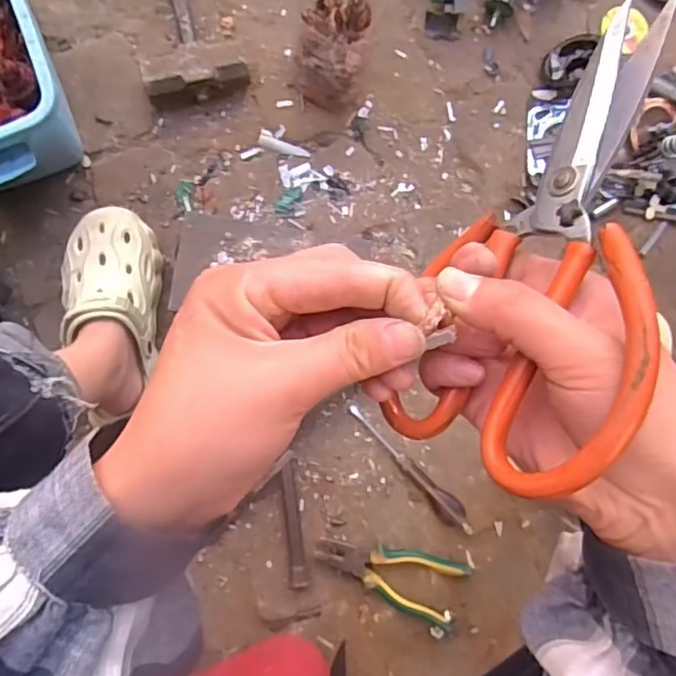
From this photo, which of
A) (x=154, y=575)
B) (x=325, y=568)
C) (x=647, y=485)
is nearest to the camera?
(x=647, y=485)

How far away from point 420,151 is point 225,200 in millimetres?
256

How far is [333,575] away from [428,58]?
658 millimetres

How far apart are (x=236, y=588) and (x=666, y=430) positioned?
64.4cm

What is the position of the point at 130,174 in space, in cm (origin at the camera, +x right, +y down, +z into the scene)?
(-26.0, -20.5, 74.2)

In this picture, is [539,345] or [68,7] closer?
[539,345]

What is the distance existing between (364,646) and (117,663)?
1.868 ft

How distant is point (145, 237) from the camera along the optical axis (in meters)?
0.693

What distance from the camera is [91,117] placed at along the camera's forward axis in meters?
0.744

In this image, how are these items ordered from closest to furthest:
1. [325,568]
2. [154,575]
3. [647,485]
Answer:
[647,485] → [154,575] → [325,568]

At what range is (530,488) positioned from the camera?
0.648ft

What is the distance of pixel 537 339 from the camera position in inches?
7.84

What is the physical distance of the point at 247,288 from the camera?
8.30 inches

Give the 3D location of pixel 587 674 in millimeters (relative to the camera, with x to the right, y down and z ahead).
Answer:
(99, 133, 235)

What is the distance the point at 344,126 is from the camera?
75.7 centimetres

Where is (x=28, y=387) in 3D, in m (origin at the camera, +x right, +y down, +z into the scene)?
(-0.238, 0.038, 0.455)

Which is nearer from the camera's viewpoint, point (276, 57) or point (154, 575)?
point (154, 575)

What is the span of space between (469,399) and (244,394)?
0.097 meters

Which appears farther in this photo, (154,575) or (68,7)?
(68,7)

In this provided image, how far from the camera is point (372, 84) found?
0.756 meters

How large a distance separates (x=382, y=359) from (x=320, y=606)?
1.958ft

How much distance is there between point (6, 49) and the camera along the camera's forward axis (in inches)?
24.39

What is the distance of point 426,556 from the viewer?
73.9cm
